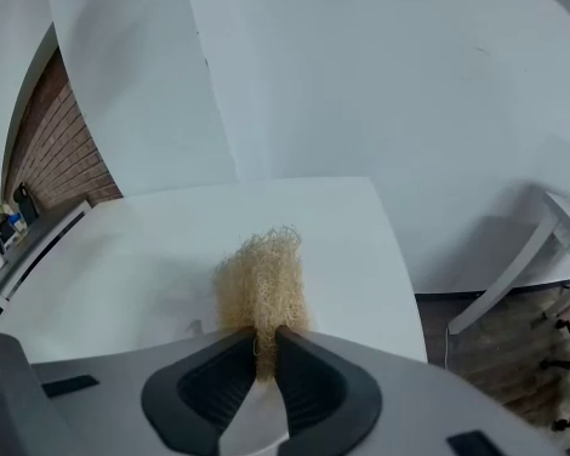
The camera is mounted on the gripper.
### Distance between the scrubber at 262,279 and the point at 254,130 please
About 15.1 in apart.

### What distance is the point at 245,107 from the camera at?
Maybe 13.5 in.

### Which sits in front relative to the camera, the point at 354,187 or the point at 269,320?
I'd say the point at 269,320.

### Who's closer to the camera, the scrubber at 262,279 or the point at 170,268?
The scrubber at 262,279.

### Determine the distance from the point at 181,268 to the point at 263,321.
Approximately 5.7 in.

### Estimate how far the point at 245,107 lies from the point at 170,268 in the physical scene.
Just about 13.5 in.

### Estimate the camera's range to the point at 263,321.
4.0 in or so.

